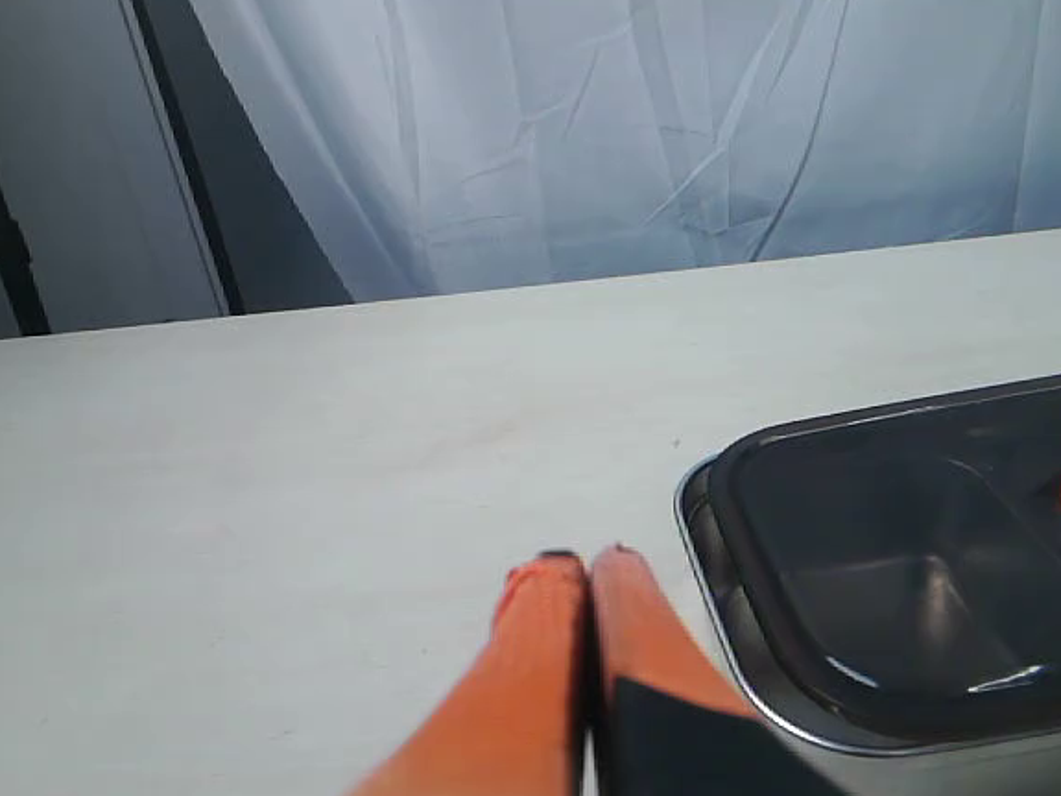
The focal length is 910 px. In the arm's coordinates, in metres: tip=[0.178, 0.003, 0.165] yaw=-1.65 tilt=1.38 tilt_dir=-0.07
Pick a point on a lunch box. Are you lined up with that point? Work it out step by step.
Lunch box: at (912, 734)
Spot straight below the gripper: below the picture
Offset right in the picture: about 0.083 m
Offset up in the picture: about 0.073 m
Picture right, in the arm's axes = (cos(yaw), sin(yaw)) = (cos(-1.65), sin(-1.65)) = (-0.079, -0.997)
Picture up, in the arm's axes = (-sin(yaw), cos(yaw)) = (0.997, -0.079)
Move = offset right * picture right + offset up * picture up = 0.083 * (-0.079, -0.997) + 0.073 * (0.997, -0.079) = (0.066, -0.089) m
Target = tip + move = (0.178, 0.003) + (0.066, -0.089) = (0.244, -0.086) m
Distance to move = sqrt(0.066^2 + (-0.089)^2) = 0.111 m
Lined up (within 0.02 m)? 0.111 >= 0.02, so no
